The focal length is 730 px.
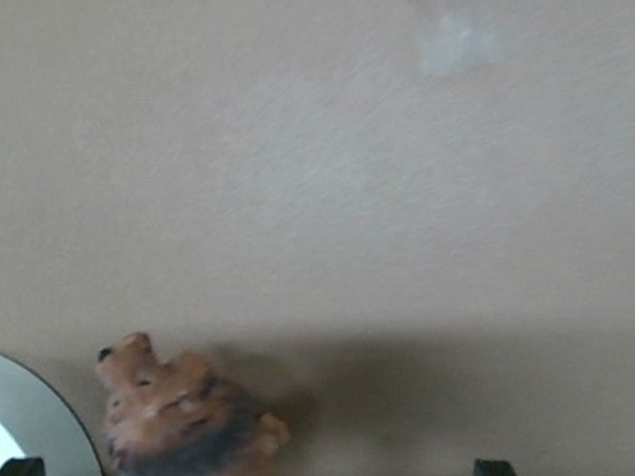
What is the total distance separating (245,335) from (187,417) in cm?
6.6

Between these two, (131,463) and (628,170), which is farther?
(628,170)

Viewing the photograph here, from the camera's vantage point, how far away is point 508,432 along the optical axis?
225 mm

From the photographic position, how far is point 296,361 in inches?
9.03

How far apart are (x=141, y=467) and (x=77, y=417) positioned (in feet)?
0.260

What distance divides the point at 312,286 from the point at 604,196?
94 mm

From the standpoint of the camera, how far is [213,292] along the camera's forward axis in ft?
0.758

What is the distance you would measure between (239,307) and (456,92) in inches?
3.77

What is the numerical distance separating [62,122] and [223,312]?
82mm

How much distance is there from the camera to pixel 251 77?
0.754 ft

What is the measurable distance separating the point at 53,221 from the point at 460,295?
13.3 centimetres

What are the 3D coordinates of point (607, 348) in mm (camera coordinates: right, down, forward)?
(88, 33, 222)

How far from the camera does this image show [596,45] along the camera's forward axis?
0.728 feet

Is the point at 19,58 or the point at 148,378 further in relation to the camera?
the point at 19,58

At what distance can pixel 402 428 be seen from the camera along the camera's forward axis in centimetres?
22.7

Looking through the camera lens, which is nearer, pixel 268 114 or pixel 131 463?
pixel 131 463

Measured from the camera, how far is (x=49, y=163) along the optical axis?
235 mm

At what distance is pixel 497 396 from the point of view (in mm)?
225

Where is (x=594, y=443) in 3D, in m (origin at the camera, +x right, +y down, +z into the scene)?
(0.084, 0.062, 0.223)

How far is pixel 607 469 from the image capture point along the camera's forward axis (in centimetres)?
22.2

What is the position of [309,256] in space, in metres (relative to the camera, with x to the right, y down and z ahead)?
(-0.003, 0.006, 0.229)
